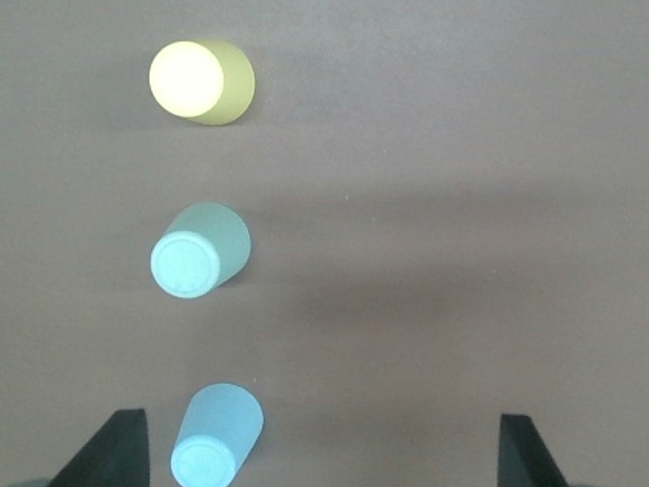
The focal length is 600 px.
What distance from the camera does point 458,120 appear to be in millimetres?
525

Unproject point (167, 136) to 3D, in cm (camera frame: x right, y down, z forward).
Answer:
(-14.2, -9.8, 54.8)

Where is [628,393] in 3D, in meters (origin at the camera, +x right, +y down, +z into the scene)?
(0.301, 0.149, 0.576)

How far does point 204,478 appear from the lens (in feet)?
1.75

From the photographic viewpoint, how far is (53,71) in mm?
541

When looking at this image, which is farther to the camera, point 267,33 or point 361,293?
point 361,293

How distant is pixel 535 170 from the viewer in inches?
20.88

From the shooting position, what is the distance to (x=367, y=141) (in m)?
0.54

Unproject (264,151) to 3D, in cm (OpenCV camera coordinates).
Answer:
(-5.4, -8.4, 54.5)

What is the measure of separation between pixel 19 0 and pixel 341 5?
0.28m

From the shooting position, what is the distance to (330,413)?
1.977 ft

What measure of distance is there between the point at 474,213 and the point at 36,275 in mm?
418

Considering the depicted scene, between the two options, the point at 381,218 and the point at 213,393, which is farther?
the point at 213,393

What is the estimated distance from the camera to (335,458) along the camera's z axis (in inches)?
24.19

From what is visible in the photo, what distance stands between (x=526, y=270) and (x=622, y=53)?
214 millimetres

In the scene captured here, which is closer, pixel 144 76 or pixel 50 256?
pixel 144 76

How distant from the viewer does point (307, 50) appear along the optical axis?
520 millimetres

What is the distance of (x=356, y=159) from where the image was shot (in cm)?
54.0

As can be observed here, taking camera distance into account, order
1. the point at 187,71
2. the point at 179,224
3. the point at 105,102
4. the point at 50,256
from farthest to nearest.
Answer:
1. the point at 50,256
2. the point at 105,102
3. the point at 179,224
4. the point at 187,71

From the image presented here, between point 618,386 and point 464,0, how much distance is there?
0.40 m

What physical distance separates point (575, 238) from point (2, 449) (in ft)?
1.98

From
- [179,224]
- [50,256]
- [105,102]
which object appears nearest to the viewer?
[179,224]

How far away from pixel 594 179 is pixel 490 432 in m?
0.27
